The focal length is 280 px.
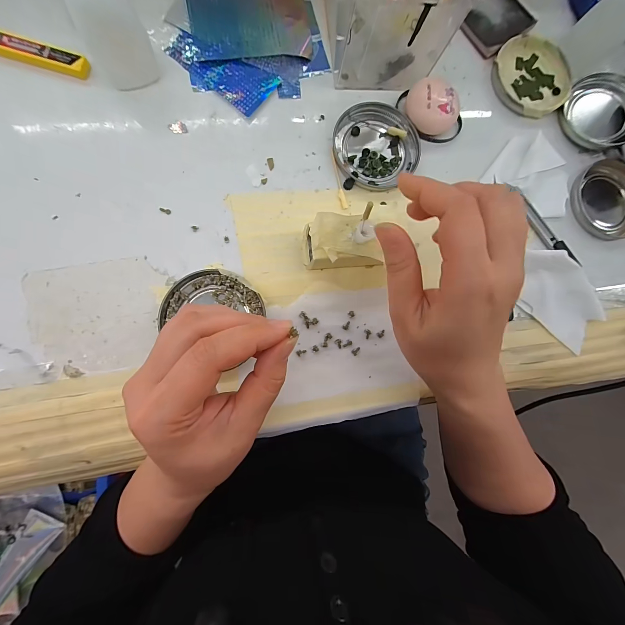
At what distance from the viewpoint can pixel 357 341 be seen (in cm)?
24.5

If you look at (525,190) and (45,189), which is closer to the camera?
(45,189)

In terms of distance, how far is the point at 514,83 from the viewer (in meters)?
0.288

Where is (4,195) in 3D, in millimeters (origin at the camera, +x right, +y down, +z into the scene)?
(-234, -89, 217)

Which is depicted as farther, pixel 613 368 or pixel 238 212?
pixel 613 368

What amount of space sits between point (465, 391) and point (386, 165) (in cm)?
20.4

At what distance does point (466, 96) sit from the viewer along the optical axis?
28.3 cm

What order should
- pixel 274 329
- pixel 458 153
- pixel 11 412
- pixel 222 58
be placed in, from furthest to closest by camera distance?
pixel 458 153 > pixel 222 58 > pixel 11 412 > pixel 274 329

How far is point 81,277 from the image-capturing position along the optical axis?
0.224m

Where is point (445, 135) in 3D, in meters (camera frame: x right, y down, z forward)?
(0.125, -0.168, 0.270)

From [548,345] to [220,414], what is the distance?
0.943 feet

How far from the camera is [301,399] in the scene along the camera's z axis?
0.231 metres

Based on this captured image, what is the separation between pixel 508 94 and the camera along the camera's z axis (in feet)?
0.922

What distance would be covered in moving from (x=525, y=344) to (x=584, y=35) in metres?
0.315

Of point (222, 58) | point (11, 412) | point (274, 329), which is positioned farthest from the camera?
point (222, 58)

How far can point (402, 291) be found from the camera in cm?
17.0

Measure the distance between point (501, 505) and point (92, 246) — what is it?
398 mm

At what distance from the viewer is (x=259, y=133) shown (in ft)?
0.822

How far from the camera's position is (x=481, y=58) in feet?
0.930

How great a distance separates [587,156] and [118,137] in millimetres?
446

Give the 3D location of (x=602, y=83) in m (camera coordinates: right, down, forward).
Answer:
(0.293, -0.232, 0.289)

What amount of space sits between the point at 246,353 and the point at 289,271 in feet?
0.398
